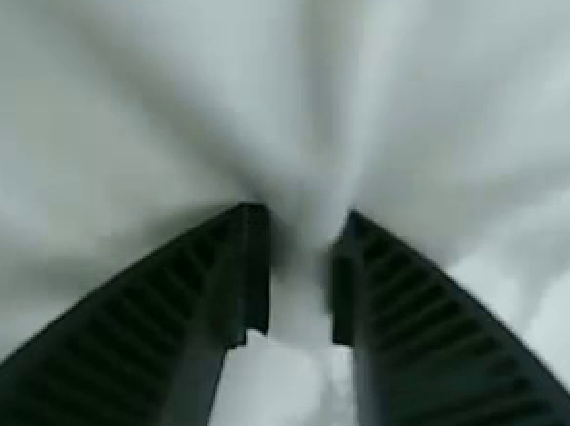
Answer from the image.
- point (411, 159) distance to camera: 13.0 cm
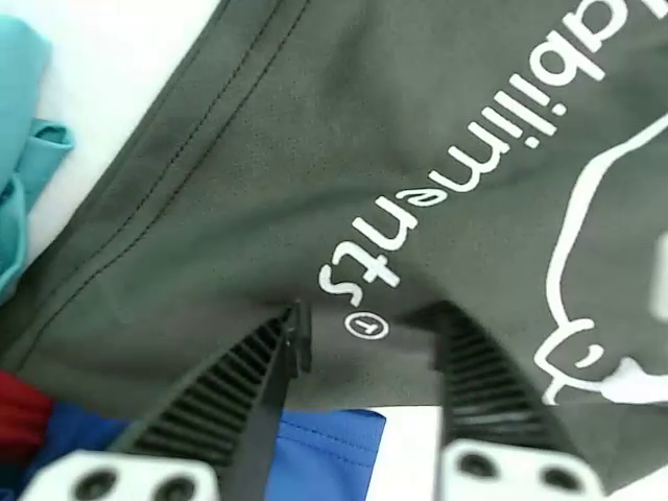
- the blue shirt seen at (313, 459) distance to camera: 16.6 cm
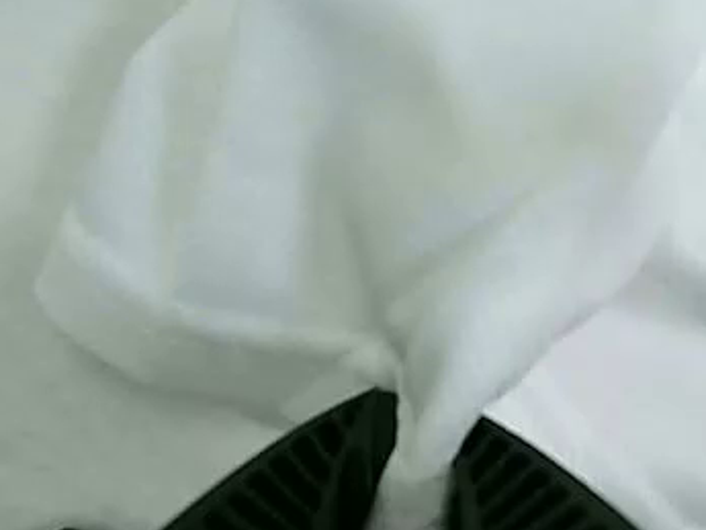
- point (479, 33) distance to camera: 13.8 cm
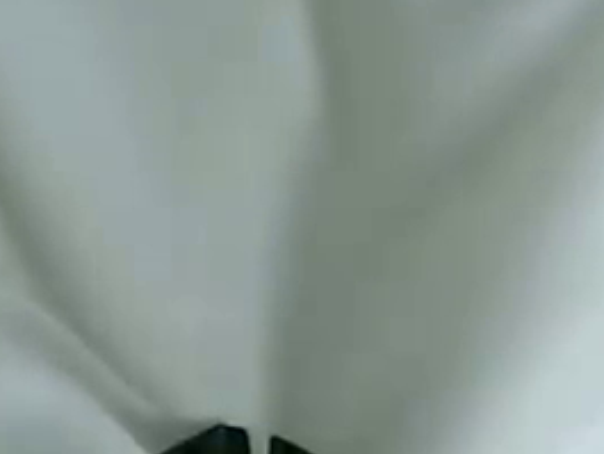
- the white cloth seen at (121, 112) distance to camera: 12.8 cm
